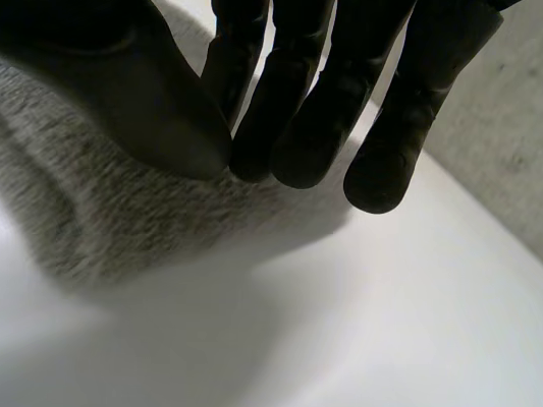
(1) farther from camera: the spot at (68, 278) than the spot at (508, 246)?
Solution: nope
(2) What distance separates the spot at (479, 348) from the camera?
Solution: ~10.2 inches
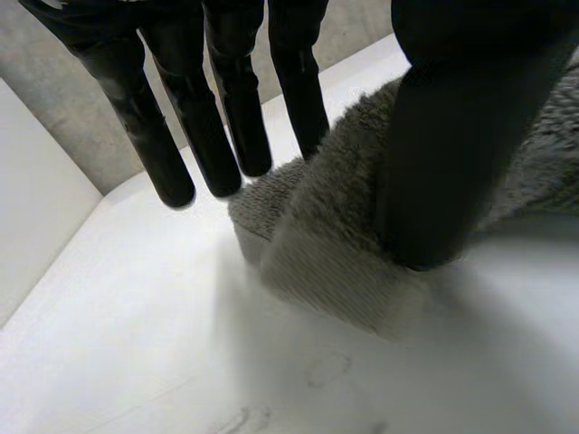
(3) farther from camera: the spot at (69, 410) than the spot at (35, 221)?
Solution: nope
(4) What distance separates the spot at (92, 287) from the camera?
Solution: ~11.8 inches
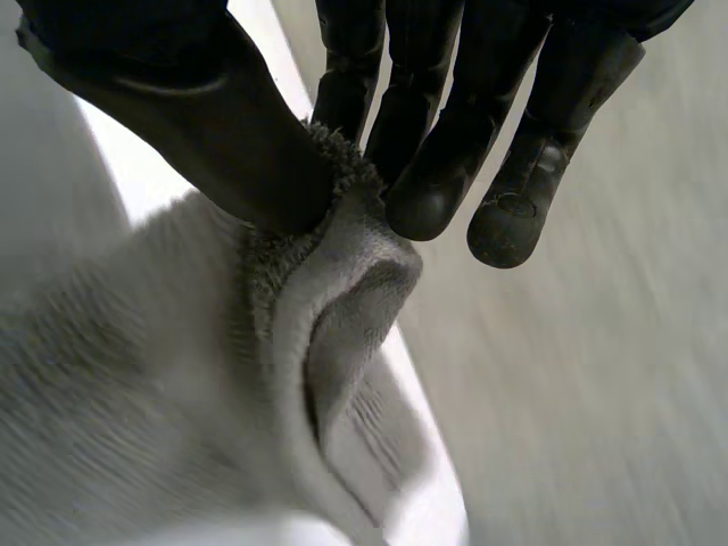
(5) What distance separates the spot at (679, 477) from the camera?
Solution: ~20.3 inches
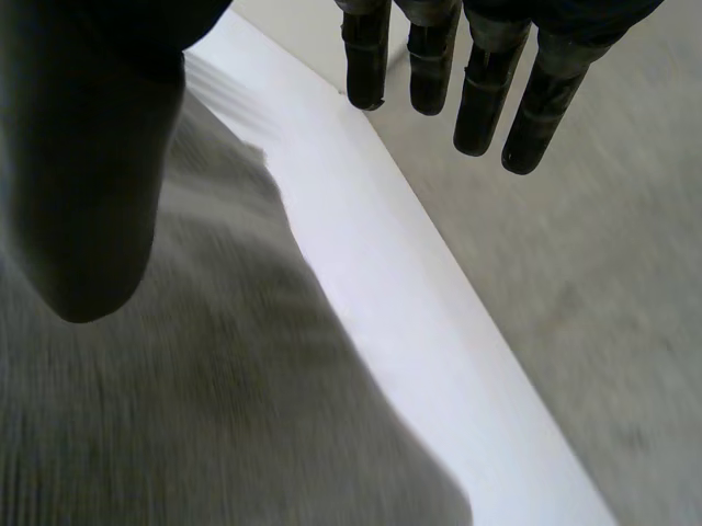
(6) What distance separates the spot at (275, 186) from the camera?
Solution: ~15.4 inches
